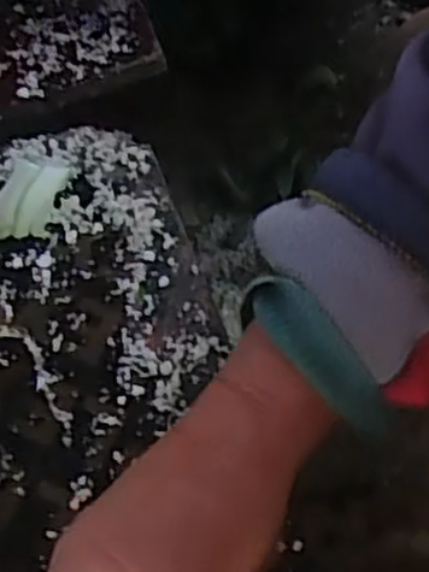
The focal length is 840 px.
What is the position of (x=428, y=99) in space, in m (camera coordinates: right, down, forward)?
(0.075, -0.065, 0.293)

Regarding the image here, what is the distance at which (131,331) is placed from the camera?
0.450 m

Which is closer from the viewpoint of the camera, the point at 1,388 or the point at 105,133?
the point at 1,388

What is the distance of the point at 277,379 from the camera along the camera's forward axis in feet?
0.927

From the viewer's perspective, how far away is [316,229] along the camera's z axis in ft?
0.946

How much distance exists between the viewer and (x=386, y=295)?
0.903 ft

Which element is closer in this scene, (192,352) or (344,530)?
(192,352)

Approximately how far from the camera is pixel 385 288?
10.81 inches

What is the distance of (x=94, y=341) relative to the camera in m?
0.448

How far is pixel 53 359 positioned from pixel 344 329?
20.7 centimetres

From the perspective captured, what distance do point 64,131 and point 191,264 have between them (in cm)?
11.8

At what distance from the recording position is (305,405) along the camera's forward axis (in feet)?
0.925

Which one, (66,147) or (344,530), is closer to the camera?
(66,147)

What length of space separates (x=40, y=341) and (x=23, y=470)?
2.70 inches

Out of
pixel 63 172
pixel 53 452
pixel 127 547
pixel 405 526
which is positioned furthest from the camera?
pixel 405 526

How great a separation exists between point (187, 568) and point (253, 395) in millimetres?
59

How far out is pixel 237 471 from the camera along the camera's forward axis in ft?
0.904

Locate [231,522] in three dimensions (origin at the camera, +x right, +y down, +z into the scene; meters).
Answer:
(0.006, 0.077, 0.272)

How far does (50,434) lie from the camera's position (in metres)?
0.425

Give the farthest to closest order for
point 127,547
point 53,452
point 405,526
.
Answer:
1. point 405,526
2. point 53,452
3. point 127,547

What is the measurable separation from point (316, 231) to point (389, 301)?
0.035 metres

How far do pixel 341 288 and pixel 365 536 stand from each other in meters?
0.467

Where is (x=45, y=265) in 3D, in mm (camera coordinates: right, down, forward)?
(-92, -11, 469)
